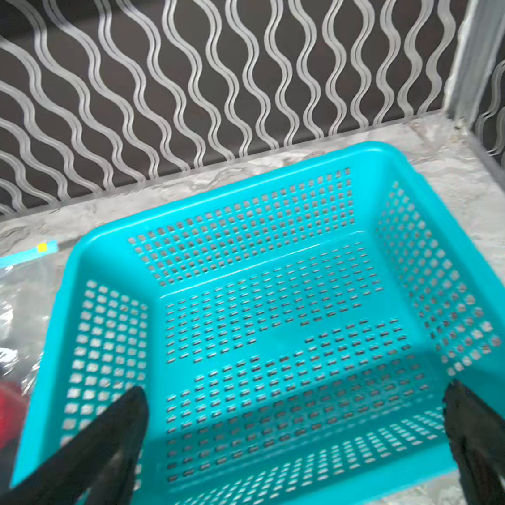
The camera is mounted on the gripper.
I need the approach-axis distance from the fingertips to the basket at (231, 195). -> About 0.236 m along the axis.
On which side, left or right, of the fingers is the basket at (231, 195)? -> Looks like left.
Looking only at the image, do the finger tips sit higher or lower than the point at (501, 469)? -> In the image, the finger tips appear higher than the point at (501, 469).
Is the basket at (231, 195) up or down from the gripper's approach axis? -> The gripper should go down.
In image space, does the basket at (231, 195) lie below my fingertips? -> No.
